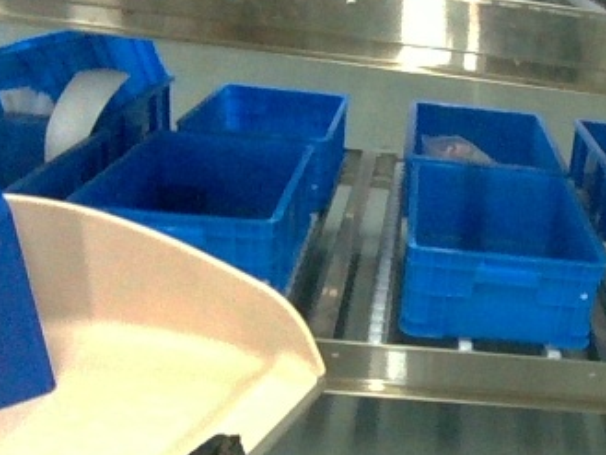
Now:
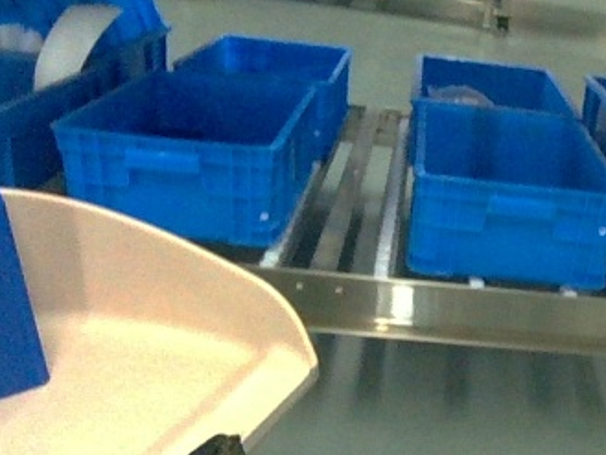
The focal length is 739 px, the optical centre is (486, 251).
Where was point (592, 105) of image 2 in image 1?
[580, 153]
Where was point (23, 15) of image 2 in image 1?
[34, 78]
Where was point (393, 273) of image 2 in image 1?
[386, 337]
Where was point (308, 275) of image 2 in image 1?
hidden
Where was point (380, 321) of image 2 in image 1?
[374, 382]
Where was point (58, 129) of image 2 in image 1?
hidden
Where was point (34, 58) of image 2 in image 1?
[44, 122]
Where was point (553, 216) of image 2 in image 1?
[537, 284]
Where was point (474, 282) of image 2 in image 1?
[463, 345]
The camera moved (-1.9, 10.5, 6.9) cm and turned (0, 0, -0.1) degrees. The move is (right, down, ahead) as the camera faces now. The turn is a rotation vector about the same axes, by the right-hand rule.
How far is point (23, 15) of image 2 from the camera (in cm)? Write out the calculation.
Match in image 1: (34, 78)
Lens distortion: small
Corrected for the turn = (34, 78) rotated by (0, 0, 0.1) degrees = (34, 77)
Shift in y = 77 - 15 = 62 px
Pixels from centre = 77 - 251 = -174 px
Depth = (focal length × move down - pixels from centre × move ahead) / shift = (739 × 10.5 - (-174) × 6.9) / 62 = (7759.5 - (-1200.6)) / 62 = 8960.1 / 62 = 144.5 cm
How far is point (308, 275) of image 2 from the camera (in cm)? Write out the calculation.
Match in image 1: hidden, so can't triangulate
Depth ≈ 108.2 cm
